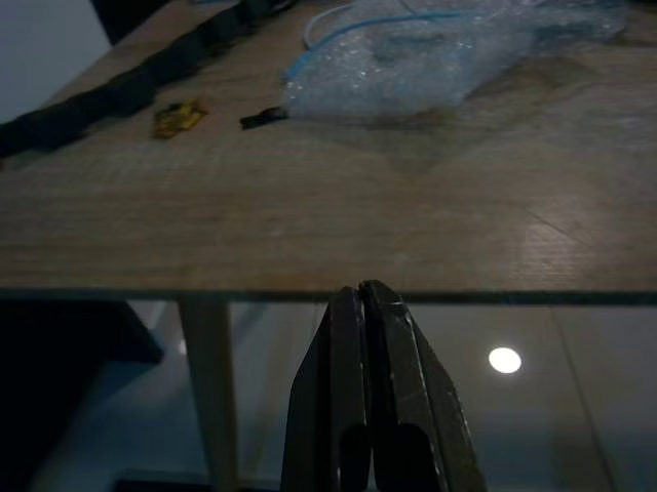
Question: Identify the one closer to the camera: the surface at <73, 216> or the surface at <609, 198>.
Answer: The surface at <609, 198>, it seems.

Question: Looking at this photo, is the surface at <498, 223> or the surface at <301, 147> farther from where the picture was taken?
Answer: The surface at <301, 147>.

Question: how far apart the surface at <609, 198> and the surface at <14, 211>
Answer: approx 0.316 metres

